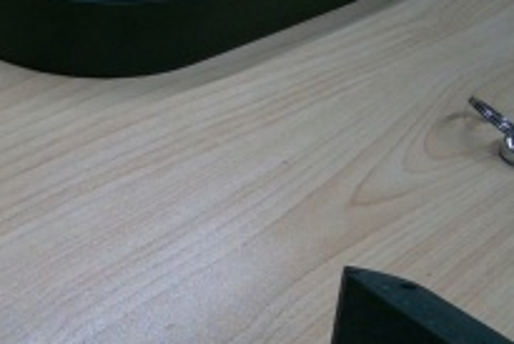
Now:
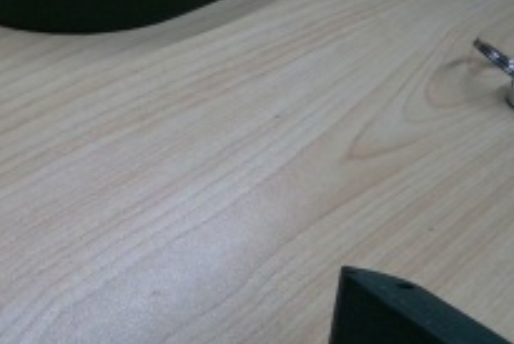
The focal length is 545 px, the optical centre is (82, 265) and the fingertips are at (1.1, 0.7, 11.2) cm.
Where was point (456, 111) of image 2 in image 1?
[453, 163]
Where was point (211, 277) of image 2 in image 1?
[224, 313]
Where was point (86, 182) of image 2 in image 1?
[106, 218]
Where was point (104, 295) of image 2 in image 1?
[122, 326]
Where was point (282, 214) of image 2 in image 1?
[290, 255]
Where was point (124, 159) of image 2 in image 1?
[142, 198]
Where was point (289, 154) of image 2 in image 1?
[297, 198]
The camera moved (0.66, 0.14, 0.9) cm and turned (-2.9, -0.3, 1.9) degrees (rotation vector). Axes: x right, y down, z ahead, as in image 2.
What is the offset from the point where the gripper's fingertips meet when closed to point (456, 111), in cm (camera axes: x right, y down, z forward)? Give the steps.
Same point in image 1: (453, 163)
Lens distortion: small, but the point shifts too little to triangulate reliably
Depth by eye ≈ 18.6 cm
Right of the camera = (x − centre x) × depth ÷ focal length = (456 − 82) × 18.6 ÷ 545 = 12.8 cm
Down from the camera = (y − centre y) × depth ÷ focal length = (111 − 265) × 18.6 ÷ 545 = -5.3 cm
From the fingertips = (right, down, depth) − fingertips = (12.8, -5.3, 18.6) − (1.1, 0.7, 11.2) = (11.7, -6.0, 7.4) cm
Between the fingers? no
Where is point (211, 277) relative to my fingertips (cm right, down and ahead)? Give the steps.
Same point in image 1: (224, 313)
Lens distortion: small
Without the rotation = (224, 313) rotated by (2.9, 0.3, -1.9) degrees = (228, 281)
Disparity in x = 228 − 211 = 17 px
Pixels from centre = 228 − 82 = 146 px
Depth = (focal length × move right − pixels from centre × move ahead) ÷ disparity = (545 × 0.66 − 146 × 0.9) ÷ 17 = (359.7 − 131.4) ÷ 17 = 228.3 ÷ 17 = 13.4 cm
Right of the camera = (x − centre x) × depth ÷ focal length = (211 − 82) × 13.4 ÷ 545 = 3.2 cm
Down from the camera = (y − centre y) × depth ÷ focal length = (277 − 265) × 13.4 ÷ 545 = 0.3 cm
From the fingertips = (right, down, depth) − fingertips = (3.2, 0.3, 13.4) − (1.1, 0.7, 11.2) = (2.1, -0.4, 2.2) cm
Between the fingers? no
